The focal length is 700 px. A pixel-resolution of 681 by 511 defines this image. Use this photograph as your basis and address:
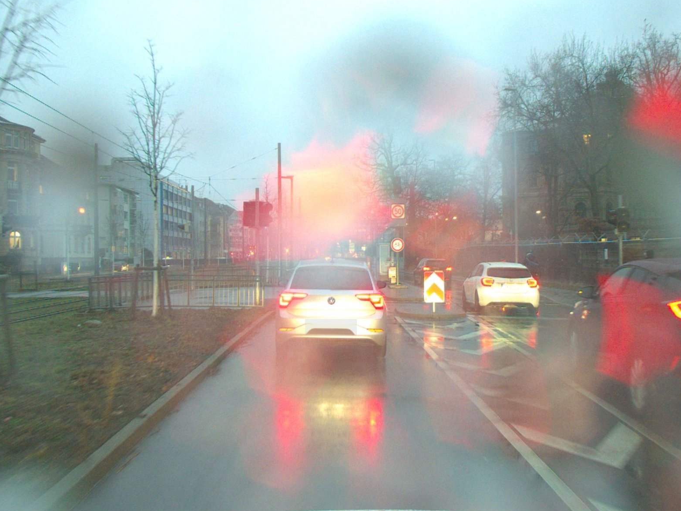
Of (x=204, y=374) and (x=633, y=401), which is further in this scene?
(x=204, y=374)

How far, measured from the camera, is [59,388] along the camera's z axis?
774cm

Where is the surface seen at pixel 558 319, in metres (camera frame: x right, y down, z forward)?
(5.60, 1.56, 17.91)

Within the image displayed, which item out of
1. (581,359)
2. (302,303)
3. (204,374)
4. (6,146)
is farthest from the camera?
(6,146)

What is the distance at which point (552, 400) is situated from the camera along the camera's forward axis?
7.53 meters

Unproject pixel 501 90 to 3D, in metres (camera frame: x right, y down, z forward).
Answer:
(4.07, -3.96, 17.62)

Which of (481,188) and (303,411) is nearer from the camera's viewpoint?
(303,411)

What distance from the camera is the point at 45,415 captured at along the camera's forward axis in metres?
6.68

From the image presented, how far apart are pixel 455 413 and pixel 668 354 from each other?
1208 centimetres

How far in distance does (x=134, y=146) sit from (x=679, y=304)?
1307cm

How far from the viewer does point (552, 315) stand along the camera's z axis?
63.3 ft

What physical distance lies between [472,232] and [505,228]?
852 millimetres

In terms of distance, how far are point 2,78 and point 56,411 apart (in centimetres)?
364

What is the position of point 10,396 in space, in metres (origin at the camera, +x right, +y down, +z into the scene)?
(-3.40, 1.39, 7.30)

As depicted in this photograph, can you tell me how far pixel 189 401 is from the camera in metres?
7.37

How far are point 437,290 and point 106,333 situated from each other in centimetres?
840

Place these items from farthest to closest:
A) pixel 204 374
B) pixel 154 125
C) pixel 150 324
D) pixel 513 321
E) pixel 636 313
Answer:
1. pixel 513 321
2. pixel 154 125
3. pixel 150 324
4. pixel 204 374
5. pixel 636 313

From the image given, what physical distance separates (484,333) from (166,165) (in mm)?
8951

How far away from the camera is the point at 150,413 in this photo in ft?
20.8

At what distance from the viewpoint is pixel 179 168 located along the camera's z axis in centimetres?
1687

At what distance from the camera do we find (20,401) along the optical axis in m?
7.20

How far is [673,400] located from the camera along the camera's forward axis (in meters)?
6.20

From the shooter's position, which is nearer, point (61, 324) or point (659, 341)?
point (659, 341)
